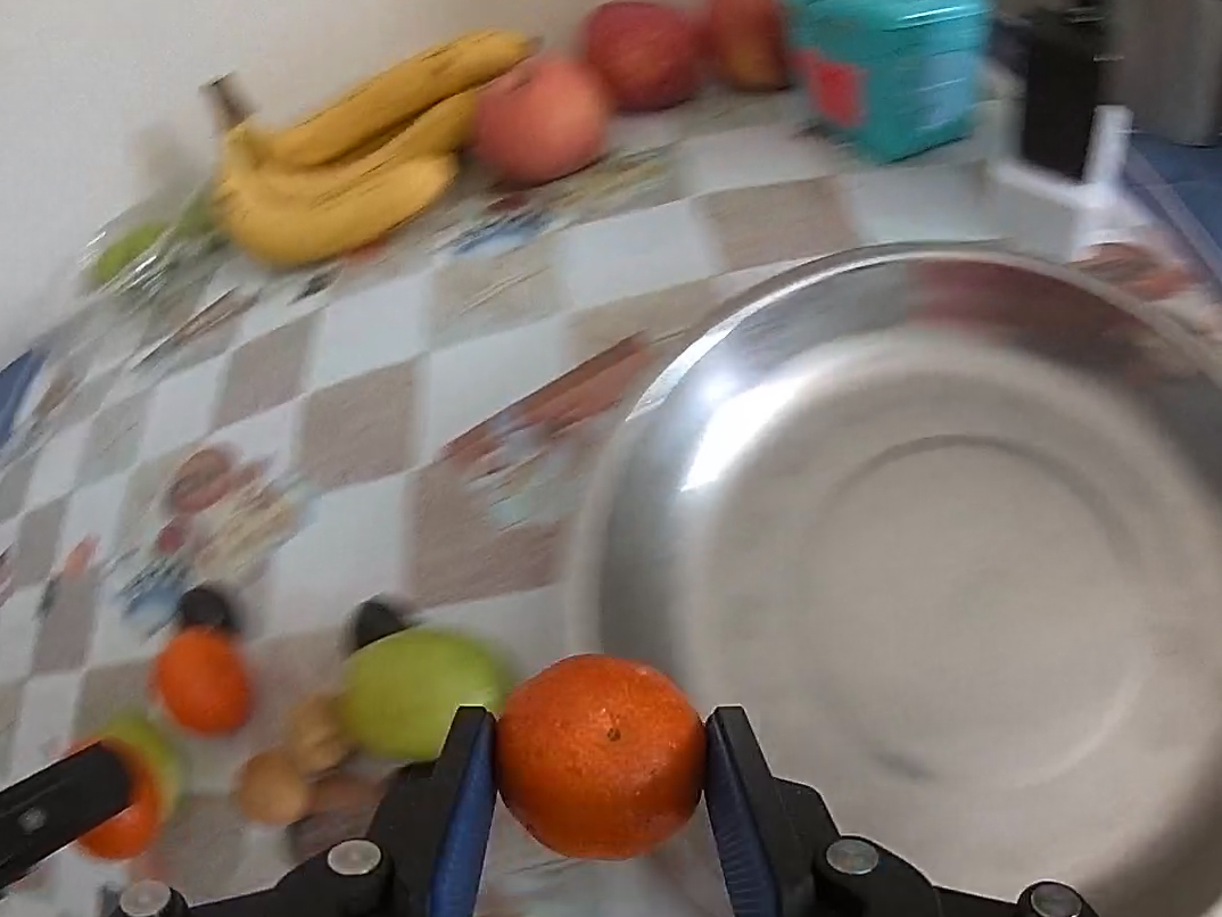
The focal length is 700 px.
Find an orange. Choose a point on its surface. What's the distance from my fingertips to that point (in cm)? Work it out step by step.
Where the fingertips would meet: pixel (598, 740), depth ≈ 12.9 cm
Orange: pixel (599, 743), depth ≈ 10.6 cm
Ahead = object depth - fingertip depth = 10.6 - 12.9 = -2.3 cm
Right of the fingertips ≈ 0.0 cm
Down from the fingertips ≈ -0.6 cm
Total distance = √(ahead² + right² + down²) = √((-2.3)² + 0.0² + (-0.6)²) = 2.4 cm
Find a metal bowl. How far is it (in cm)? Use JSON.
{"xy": [947, 512], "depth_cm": 19.7}
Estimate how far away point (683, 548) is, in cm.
21.1
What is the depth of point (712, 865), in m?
0.148
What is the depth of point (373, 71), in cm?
38.5
